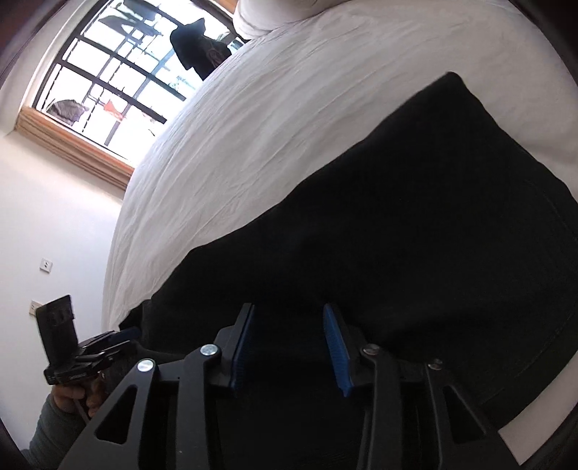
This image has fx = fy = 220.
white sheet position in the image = <271, 119>
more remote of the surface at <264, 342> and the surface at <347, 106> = surface at <347, 106>
